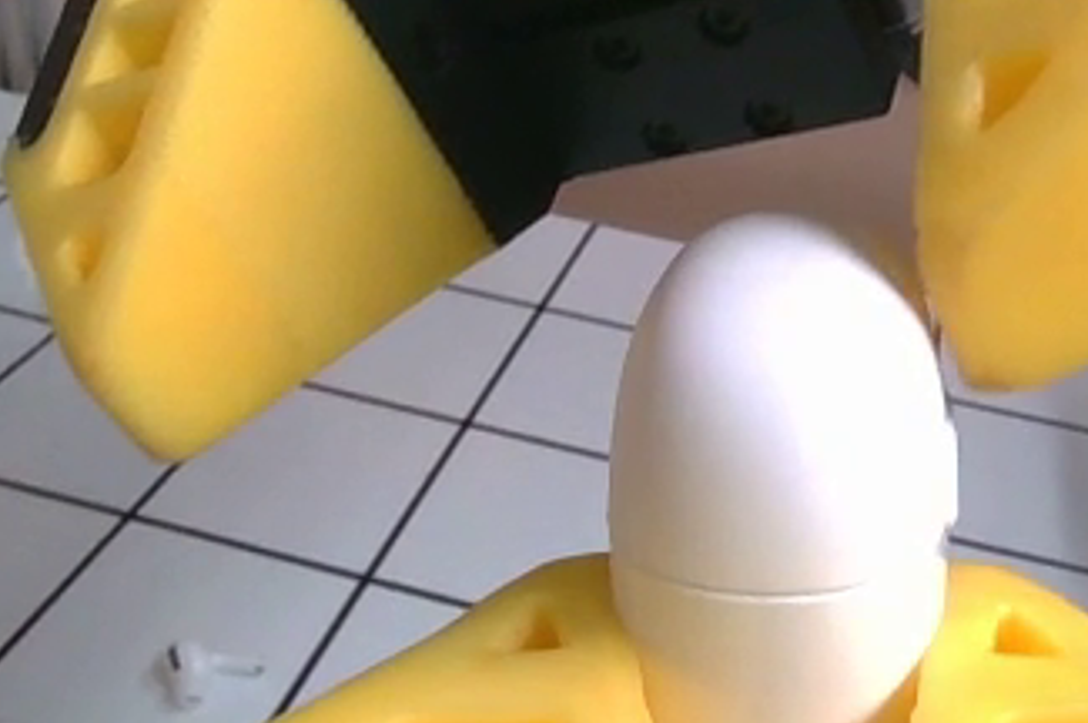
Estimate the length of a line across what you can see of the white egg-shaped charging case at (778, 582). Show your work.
True size ≈ 2.0 cm
Edges: (610, 572), (944, 592)
Size in pixels = √((944 - 610)² + (592 - 572)²) = 335 px
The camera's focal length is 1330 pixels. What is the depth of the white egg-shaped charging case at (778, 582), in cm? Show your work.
Depth = focal length · true size / size in pixels = 1330 · 2.0 / 335 = 7.9 cm
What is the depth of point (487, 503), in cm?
54.7
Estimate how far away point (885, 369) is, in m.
0.08
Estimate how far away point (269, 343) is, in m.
0.13
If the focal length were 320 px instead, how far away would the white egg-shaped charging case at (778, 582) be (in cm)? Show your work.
Depth = focal length · true size / size in pixels = 320 · 2.0 / 335 = 1.9 cm
